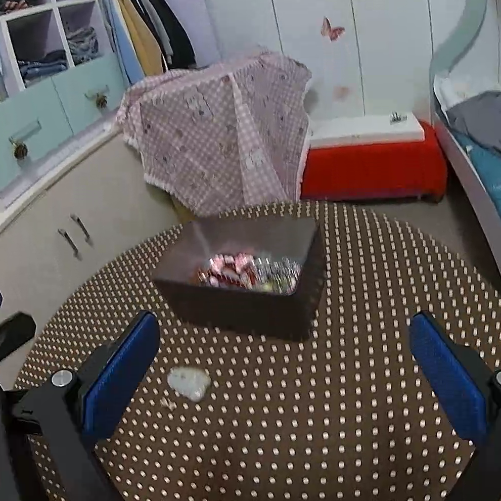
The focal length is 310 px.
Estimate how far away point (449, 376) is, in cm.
7.4
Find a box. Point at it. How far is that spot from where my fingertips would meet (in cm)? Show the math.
Where the fingertips would meet: at (285, 313), depth ≈ 12.9 cm
Box: at (246, 304), depth ≈ 24.4 cm
Forward = object depth - fingertip depth = 24.4 - 12.9 = 11.5 cm
Right of the fingertips ≈ -3.0 cm
Down from the fingertips ≈ 2.5 cm
Straight-line distance = √(forward² + right² + down²) = √(11.5² + (-3.0)² + 2.5²) = 12.1 cm
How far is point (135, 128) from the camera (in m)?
1.03
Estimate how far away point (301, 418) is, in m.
0.20
